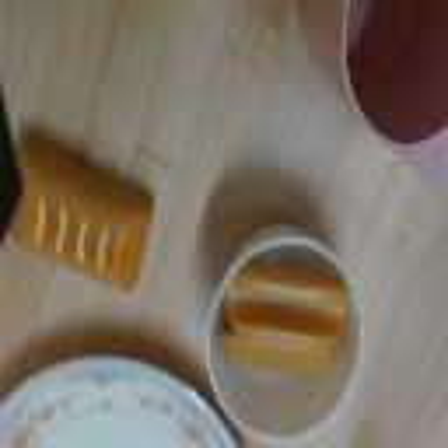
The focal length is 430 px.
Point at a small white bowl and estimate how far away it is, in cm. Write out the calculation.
Location: (271, 407)
Opposite edges: (208, 336), (362, 336)
Size in pixels = 362 - 208 = 154 px
Real size ≈ 9.9 cm
Depth = focal length * real size / size in pixels = 430 * 9.9 / 154 = 27.6 cm
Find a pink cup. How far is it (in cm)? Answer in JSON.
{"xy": [400, 103], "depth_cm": 23.6}
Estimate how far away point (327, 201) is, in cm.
29.2
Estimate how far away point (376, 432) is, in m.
0.342
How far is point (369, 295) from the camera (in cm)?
31.0
